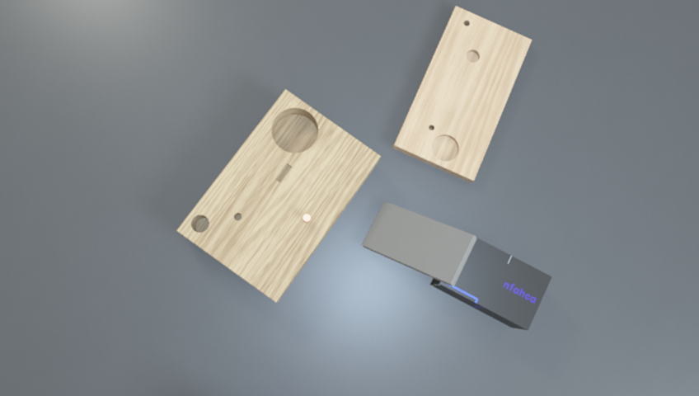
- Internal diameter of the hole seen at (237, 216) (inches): 0.3
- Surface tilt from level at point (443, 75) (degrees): 0
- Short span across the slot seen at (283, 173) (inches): 0.2
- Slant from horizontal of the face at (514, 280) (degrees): 0
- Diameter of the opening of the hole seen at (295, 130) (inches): 1.8
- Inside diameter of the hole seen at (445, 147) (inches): 1.1
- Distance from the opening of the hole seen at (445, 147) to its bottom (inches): 0.2
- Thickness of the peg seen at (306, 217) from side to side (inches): 0.3
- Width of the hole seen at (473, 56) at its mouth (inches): 0.6
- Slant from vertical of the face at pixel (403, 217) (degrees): 59
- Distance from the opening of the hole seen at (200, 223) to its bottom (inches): 0.9
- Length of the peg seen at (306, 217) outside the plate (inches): 0.4
